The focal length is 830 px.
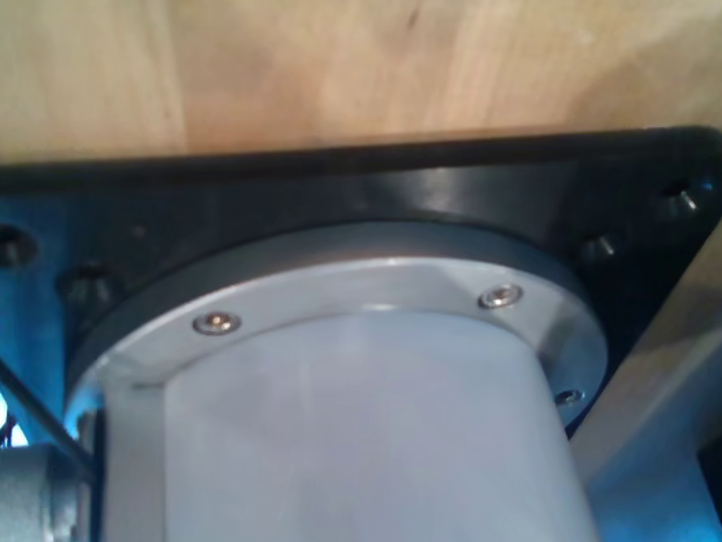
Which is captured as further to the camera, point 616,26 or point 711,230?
point 711,230

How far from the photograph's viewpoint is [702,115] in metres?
0.143

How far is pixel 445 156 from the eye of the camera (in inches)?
5.29

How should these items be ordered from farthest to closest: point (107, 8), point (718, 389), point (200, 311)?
point (718, 389) > point (200, 311) > point (107, 8)

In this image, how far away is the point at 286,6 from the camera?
0.111 meters

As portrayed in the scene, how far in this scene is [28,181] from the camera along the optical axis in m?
0.124

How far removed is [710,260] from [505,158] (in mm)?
72

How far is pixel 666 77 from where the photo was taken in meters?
0.134

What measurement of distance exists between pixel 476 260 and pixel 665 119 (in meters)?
0.039

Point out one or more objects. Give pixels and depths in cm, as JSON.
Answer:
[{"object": "black plate", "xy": [334, 204], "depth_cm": 13.6}]

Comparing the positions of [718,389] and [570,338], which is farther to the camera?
[718,389]

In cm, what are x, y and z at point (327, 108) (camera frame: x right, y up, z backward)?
(-0.5, 2.5, -12.7)

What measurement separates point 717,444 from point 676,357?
0.124ft

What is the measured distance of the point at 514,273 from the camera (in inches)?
5.77

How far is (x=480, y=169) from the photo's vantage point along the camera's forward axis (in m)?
0.135

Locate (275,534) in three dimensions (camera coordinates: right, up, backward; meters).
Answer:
(-0.013, -0.041, -0.131)

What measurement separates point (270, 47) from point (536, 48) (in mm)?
39

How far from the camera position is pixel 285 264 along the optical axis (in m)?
0.137
